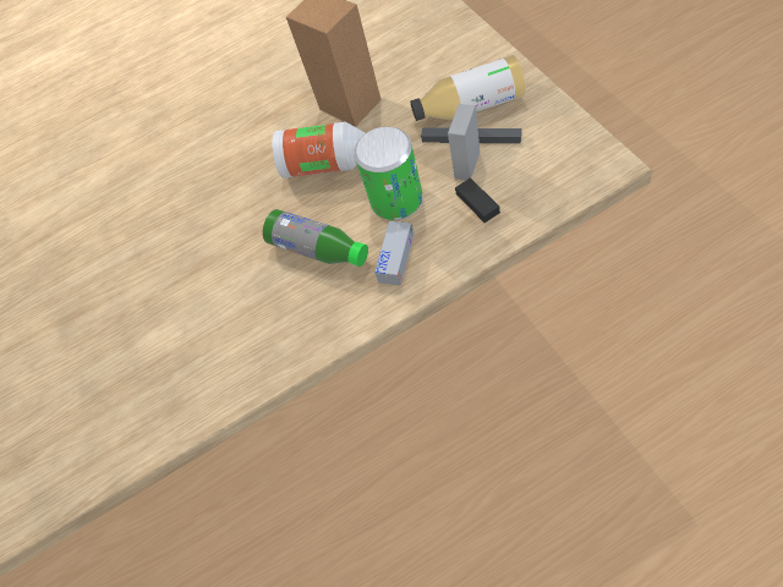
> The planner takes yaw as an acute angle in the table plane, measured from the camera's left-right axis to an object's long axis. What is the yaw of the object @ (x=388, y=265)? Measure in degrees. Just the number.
77
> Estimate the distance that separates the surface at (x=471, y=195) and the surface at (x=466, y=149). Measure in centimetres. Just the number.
6
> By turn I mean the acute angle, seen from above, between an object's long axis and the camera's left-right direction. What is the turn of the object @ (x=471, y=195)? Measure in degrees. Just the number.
56
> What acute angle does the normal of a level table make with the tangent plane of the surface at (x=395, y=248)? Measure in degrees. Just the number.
89
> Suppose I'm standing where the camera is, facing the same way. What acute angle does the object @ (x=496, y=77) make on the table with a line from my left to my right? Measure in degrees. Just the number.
16
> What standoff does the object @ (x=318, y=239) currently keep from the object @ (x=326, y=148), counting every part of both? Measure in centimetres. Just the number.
7
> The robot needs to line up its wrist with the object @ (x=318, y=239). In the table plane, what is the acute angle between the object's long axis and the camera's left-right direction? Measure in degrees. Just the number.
26
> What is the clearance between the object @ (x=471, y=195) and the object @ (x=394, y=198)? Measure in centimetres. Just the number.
5
